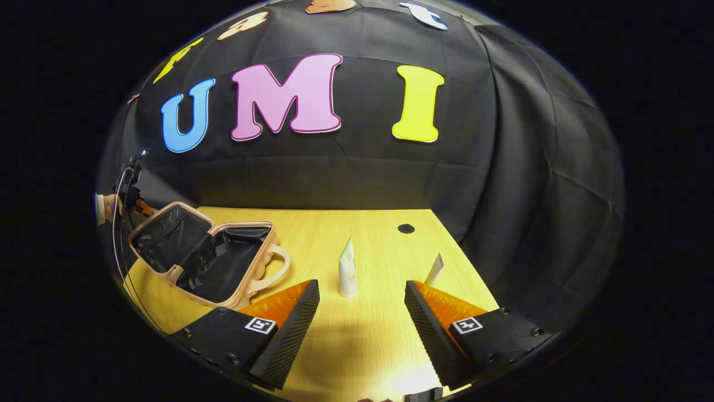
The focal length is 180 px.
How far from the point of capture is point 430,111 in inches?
18.65

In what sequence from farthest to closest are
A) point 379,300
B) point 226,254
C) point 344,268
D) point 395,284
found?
point 226,254
point 395,284
point 379,300
point 344,268

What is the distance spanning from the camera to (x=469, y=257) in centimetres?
72.5

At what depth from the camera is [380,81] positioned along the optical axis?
1.351ft

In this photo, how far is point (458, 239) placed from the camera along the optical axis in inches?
31.07

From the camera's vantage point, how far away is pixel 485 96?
43.6 cm

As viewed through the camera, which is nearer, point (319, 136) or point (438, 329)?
point (438, 329)

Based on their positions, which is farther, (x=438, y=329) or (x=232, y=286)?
(x=232, y=286)

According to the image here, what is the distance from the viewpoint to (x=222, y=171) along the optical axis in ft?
1.75

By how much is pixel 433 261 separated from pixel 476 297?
0.17m

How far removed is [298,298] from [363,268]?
32.1 cm

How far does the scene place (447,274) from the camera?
365 mm

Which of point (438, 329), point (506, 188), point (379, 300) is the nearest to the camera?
point (438, 329)

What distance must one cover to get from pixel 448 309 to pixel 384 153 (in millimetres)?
541

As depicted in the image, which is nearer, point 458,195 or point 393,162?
point 393,162

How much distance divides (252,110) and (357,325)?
0.69 m

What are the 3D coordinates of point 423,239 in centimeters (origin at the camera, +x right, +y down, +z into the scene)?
(20.4, 11.5, 51.7)

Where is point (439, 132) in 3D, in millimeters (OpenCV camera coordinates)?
(279, -287, 516)

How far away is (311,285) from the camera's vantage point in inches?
5.19

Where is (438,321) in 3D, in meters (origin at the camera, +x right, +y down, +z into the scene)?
(0.046, 0.074, 0.074)

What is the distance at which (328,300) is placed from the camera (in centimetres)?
31.6

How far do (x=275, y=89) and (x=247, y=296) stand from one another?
24.11 inches

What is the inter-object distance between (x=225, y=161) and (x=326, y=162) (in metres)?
0.39
